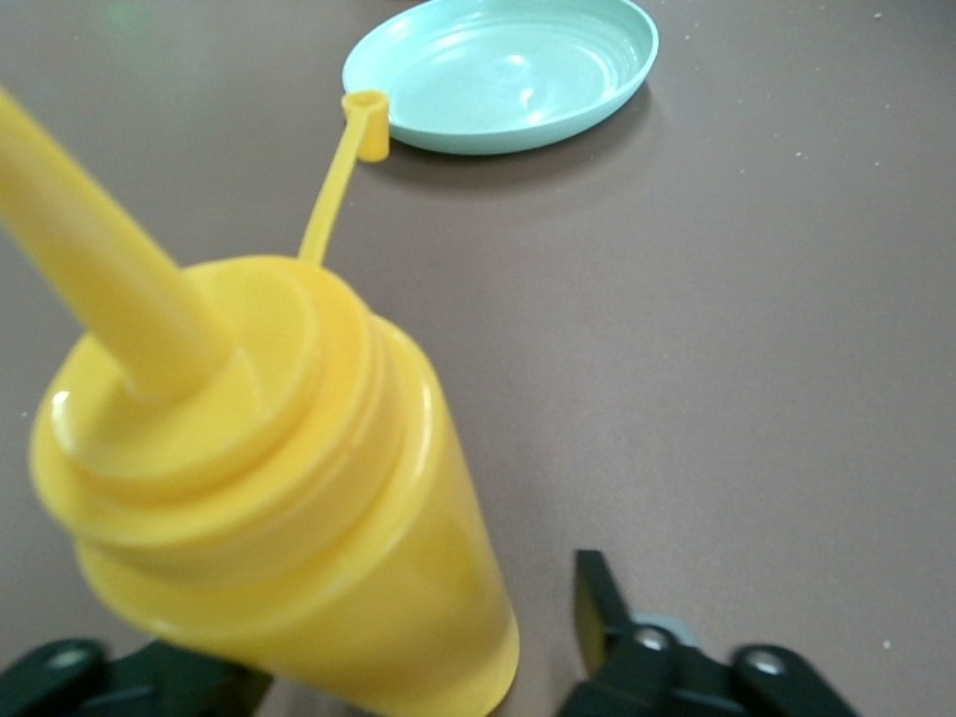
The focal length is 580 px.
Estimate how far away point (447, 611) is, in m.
0.089
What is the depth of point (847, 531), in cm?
18.7
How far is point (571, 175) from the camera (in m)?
0.318
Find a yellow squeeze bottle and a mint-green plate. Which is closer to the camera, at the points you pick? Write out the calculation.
Yellow squeeze bottle: at (250, 469), depth ~ 5.3 cm
Mint-green plate: at (483, 75), depth ~ 38.7 cm
Depths: 5.3 < 38.7
Answer: yellow squeeze bottle
